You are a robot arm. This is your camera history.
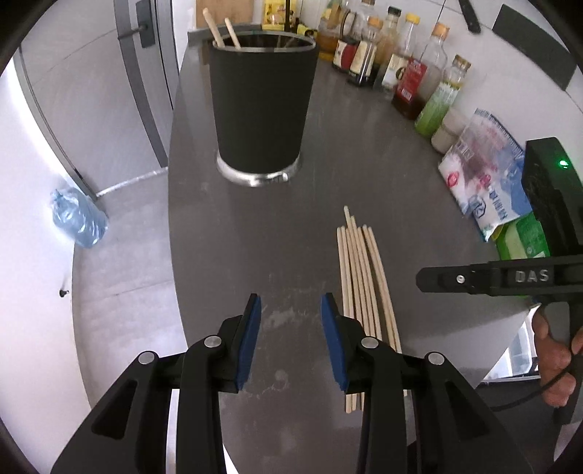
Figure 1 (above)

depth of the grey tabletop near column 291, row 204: 26 centimetres
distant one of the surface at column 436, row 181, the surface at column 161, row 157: The surface at column 161, row 157
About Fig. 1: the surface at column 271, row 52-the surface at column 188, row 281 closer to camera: The surface at column 271, row 52
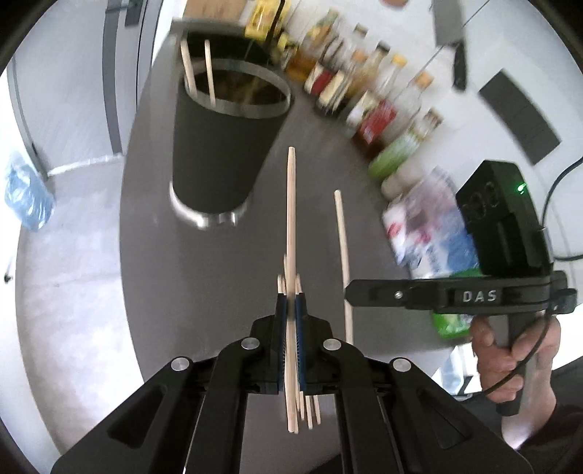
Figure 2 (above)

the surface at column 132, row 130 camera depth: 27 centimetres
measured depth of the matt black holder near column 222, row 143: 16 centimetres
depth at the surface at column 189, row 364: 7 centimetres
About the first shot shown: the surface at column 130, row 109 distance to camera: 83 centimetres
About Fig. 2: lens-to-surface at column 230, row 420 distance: 4 centimetres
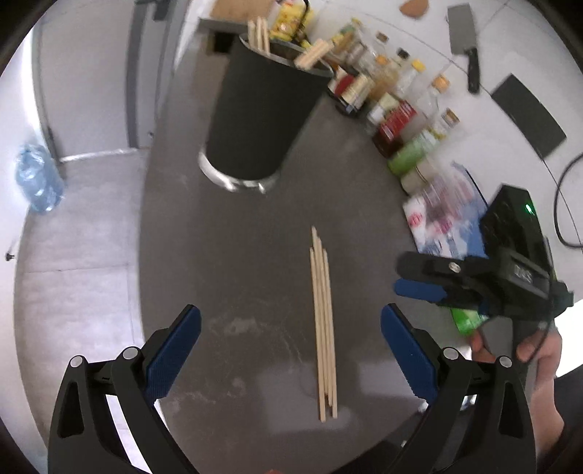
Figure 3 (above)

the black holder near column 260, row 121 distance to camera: 19 centimetres
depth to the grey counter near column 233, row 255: 23 centimetres
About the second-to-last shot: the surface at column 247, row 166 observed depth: 21 centimetres
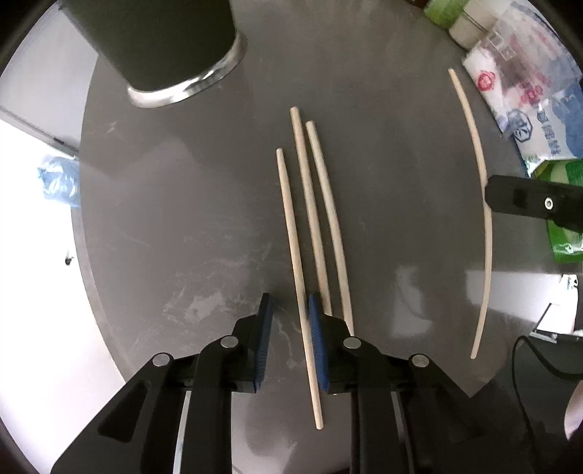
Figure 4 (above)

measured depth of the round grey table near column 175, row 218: 13 centimetres
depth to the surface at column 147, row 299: 13 centimetres
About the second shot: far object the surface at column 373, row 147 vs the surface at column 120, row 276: The surface at column 120, row 276
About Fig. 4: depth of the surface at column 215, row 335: 13 centimetres
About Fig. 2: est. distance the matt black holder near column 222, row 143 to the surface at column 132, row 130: 27 centimetres
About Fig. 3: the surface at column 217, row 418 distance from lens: 15 centimetres
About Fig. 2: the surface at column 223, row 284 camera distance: 25 centimetres
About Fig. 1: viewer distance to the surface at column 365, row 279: 23 centimetres
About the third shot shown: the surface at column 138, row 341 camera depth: 79 centimetres
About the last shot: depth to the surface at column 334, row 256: 13 centimetres
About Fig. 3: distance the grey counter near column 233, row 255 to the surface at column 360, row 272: 17 centimetres
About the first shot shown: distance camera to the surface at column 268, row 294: 21 centimetres
